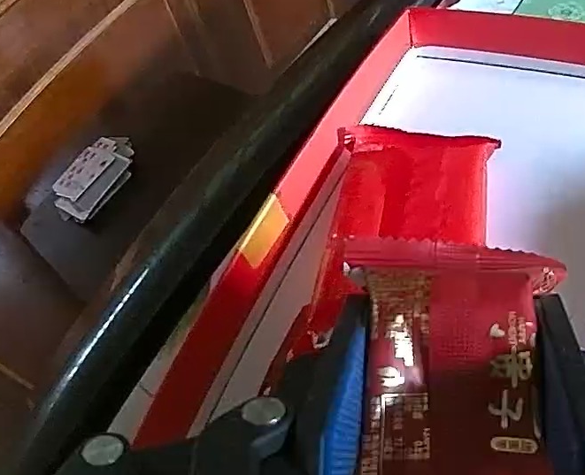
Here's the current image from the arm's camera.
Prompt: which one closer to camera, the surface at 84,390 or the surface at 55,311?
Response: The surface at 84,390.

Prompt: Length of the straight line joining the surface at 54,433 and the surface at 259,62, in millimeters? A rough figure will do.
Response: Roughly 1060 mm.

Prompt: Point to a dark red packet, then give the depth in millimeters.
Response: 456,388, 98 mm

